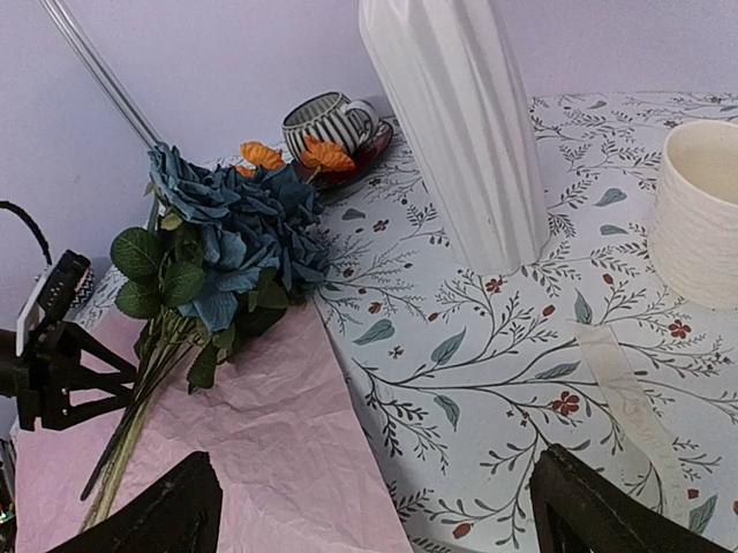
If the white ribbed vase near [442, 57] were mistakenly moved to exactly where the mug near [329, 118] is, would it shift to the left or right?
Left

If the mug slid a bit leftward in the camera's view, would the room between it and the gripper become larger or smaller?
Larger

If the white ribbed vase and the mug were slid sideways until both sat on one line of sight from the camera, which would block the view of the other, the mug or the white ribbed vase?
The white ribbed vase

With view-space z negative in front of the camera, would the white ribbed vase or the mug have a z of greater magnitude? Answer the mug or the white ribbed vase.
The mug

